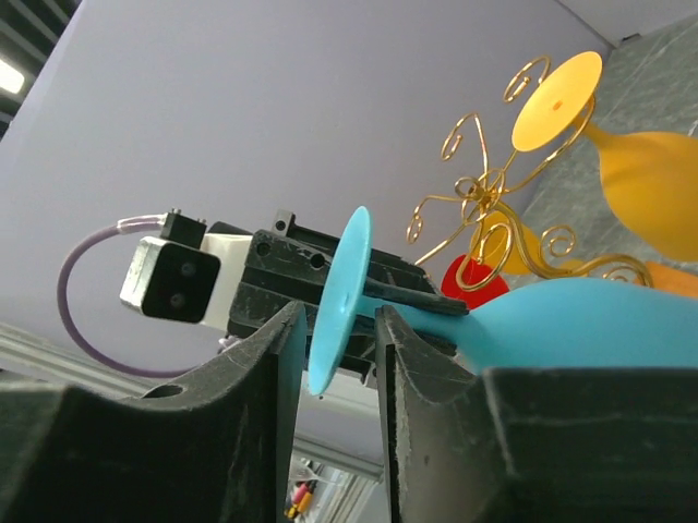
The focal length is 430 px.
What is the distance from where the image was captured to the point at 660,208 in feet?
0.978

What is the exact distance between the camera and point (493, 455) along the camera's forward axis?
3.1cm

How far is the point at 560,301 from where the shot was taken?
0.170 metres

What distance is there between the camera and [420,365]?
87 millimetres

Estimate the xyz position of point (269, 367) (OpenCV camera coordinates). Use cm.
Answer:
(-1.8, 2.3, 8.9)

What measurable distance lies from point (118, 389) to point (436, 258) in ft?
2.149

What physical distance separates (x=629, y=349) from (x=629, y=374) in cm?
14.7

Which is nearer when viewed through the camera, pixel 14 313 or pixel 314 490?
pixel 14 313

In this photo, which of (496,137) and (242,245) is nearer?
(242,245)

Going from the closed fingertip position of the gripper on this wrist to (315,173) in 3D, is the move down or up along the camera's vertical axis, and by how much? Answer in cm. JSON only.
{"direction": "up", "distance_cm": 17.5}

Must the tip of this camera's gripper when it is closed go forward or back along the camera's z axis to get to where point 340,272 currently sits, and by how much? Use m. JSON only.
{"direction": "forward", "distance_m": 0.024}

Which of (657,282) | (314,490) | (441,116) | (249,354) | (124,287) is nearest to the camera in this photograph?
(249,354)

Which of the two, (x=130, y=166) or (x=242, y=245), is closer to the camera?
(x=242, y=245)

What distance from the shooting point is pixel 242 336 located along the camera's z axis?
23.6cm

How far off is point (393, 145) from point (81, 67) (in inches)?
21.65

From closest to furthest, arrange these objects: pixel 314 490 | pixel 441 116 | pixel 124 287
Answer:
pixel 124 287
pixel 441 116
pixel 314 490

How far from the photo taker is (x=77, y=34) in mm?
693

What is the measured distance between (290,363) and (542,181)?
2.876 ft

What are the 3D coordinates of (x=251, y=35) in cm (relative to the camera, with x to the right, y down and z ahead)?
(-18.4, -38.9, 74.1)

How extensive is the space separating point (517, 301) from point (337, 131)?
681 mm

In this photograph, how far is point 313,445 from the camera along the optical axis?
867 millimetres

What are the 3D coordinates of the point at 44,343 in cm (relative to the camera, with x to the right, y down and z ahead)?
(-55.6, 15.2, 75.3)

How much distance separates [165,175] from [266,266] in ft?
2.034

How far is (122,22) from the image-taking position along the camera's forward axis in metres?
0.703

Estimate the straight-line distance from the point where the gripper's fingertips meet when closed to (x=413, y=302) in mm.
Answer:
37

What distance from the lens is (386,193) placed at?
0.836 metres

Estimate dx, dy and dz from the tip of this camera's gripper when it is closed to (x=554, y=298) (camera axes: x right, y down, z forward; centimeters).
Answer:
(8.2, -0.1, 2.2)
